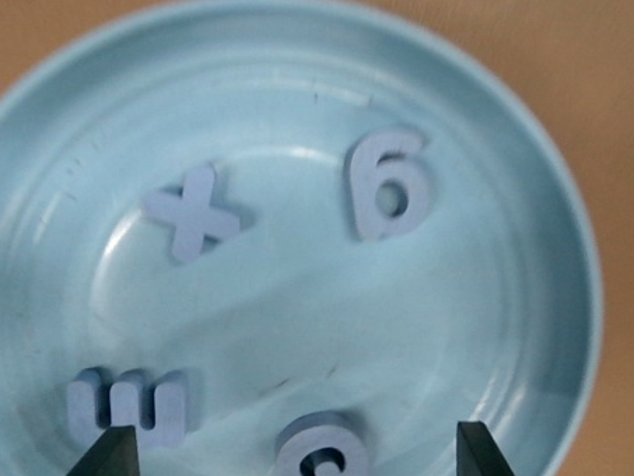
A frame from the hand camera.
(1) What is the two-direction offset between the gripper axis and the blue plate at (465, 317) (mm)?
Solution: 55 mm right / 30 mm up
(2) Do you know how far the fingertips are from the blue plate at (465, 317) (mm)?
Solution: 67 mm
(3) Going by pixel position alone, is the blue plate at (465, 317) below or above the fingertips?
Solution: above
